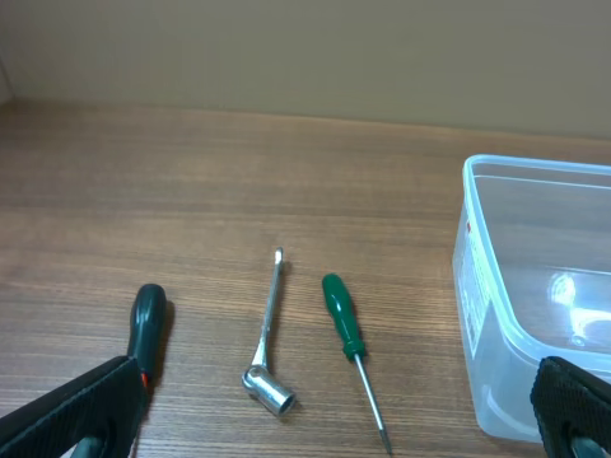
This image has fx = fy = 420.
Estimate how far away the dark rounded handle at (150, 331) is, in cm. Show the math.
True size ≈ 1.9 cm
Opposite edges: (131, 328), (161, 333)
Apparent size = sqrt((161 - 131)^2 + (333 - 328)^2) = 30 px
Distance = focal length * true size / apparent size = 420 * 1.9 / 30 = 26.6 cm
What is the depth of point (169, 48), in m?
0.56
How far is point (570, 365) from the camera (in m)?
0.09
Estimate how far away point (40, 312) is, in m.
0.30
